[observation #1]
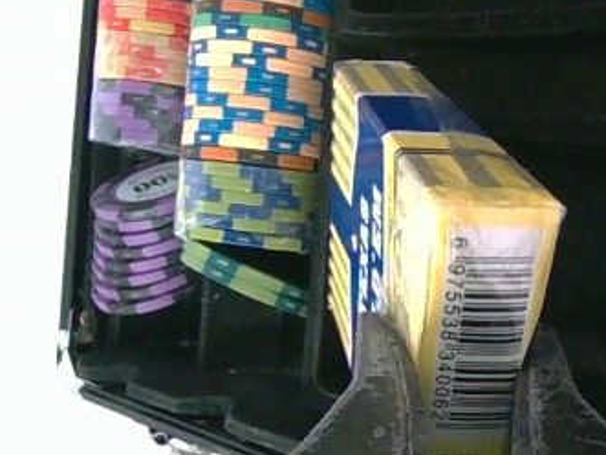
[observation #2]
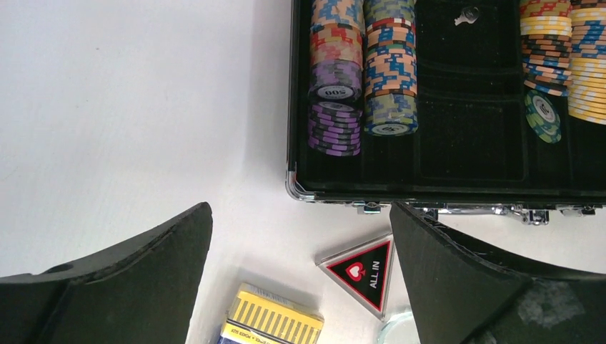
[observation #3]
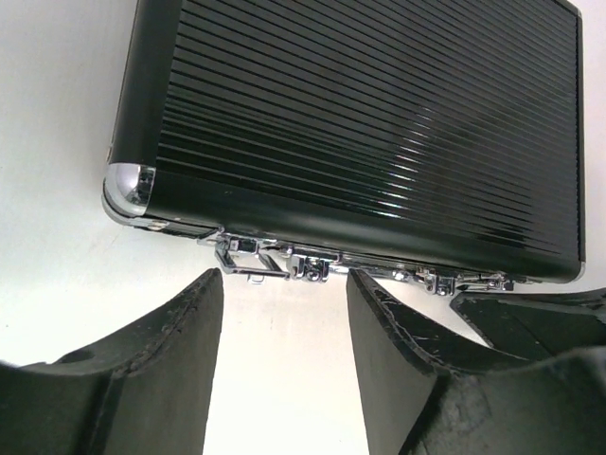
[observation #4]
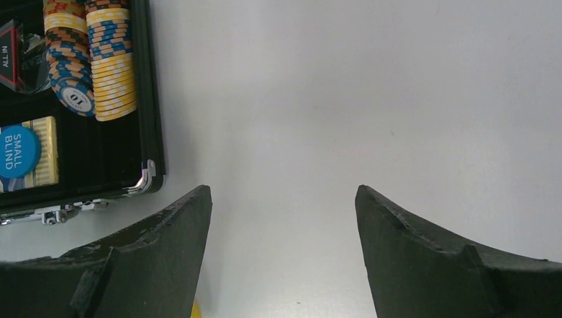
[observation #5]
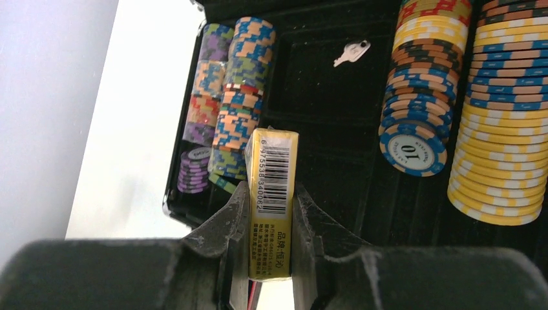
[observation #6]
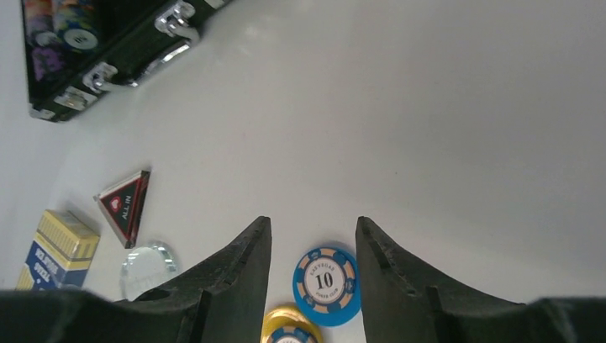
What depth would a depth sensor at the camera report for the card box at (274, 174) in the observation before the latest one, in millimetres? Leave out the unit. 122
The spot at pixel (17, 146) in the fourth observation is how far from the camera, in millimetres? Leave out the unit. 295
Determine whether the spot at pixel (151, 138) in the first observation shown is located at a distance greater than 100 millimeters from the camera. yep
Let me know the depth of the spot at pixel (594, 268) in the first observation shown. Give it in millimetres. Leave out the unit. 172
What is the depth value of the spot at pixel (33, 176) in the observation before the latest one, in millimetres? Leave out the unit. 508
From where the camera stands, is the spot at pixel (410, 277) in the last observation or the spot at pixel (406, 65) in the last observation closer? spot at pixel (410, 277) in the last observation
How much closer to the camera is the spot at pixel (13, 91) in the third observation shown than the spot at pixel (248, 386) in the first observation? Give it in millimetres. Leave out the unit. 47
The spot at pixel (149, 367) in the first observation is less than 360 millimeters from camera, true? yep
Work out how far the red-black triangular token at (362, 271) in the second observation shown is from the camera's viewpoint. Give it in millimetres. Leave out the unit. 244
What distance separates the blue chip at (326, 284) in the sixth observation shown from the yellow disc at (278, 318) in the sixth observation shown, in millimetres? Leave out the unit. 44
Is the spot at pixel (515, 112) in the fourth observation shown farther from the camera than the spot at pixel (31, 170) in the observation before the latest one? nope
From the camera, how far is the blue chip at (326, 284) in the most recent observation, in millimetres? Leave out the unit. 226
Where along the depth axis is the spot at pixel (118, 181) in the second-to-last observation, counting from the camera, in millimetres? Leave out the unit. 421
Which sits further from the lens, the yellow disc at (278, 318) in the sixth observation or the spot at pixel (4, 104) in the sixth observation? spot at pixel (4, 104) in the sixth observation
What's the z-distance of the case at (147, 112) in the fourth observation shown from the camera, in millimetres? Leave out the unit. 277
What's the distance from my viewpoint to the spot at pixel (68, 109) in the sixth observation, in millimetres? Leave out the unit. 366
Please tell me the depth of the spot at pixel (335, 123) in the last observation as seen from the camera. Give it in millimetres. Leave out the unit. 249
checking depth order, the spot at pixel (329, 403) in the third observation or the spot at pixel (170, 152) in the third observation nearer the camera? spot at pixel (170, 152) in the third observation
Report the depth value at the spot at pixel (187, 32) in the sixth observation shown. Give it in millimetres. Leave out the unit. 306
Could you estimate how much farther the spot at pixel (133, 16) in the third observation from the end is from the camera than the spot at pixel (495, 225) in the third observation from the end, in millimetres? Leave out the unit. 37
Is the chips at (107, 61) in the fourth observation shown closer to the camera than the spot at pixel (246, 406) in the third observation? nope
